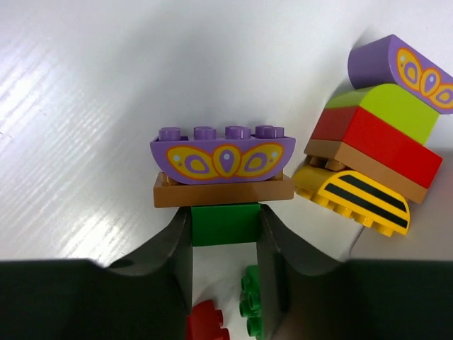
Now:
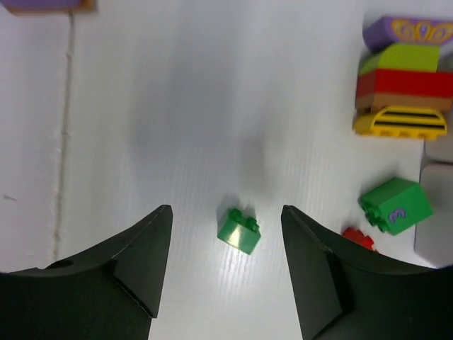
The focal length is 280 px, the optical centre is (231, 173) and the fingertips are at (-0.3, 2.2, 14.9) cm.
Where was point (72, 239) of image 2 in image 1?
out of view
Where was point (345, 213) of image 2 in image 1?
[220, 276]
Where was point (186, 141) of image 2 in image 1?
out of view
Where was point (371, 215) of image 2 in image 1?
[248, 301]
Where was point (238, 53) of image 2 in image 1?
out of view
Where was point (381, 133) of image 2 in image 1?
[329, 204]
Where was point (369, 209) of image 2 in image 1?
[249, 290]
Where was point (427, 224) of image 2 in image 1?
out of view
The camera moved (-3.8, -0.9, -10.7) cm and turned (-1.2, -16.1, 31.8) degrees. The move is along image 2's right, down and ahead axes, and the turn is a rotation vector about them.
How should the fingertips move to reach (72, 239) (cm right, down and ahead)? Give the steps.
Match in image 1: out of view, so can't triangulate
Depth ≈ 25.1 cm
Right of the camera ≈ -14.5 cm
Down from the camera ≈ 6.0 cm
Offset = (right, down, depth) - fingertips = (-14.5, 6.0, 25.1) - (-0.3, 2.2, 14.9) = (-14.2, 3.8, 10.2) cm
Between the fingers? no
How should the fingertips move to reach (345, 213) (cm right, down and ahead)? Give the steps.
Match in image 1: (220, 276)
Lens distortion: too large to triangulate
Depth ≈ 25.8 cm
Right of the camera = (x - centre x) * depth / focal length = (345 - 231) * 25.8 / 280 = 10.5 cm
Down from the camera = (y - centre y) * depth / focal length = (213 - 173) * 25.8 / 280 = 3.7 cm
Offset = (right, down, depth) - fingertips = (10.5, 3.7, 25.8) - (-0.3, 2.2, 14.9) = (10.8, 1.5, 10.9) cm
Between the fingers? no
